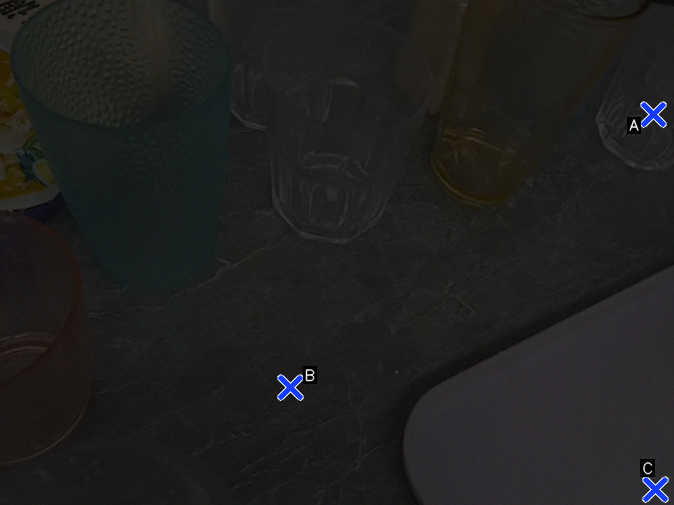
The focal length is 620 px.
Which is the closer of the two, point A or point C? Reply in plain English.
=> Looks like point C.
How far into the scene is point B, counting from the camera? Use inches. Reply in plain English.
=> Somewhere near 11.9 in.
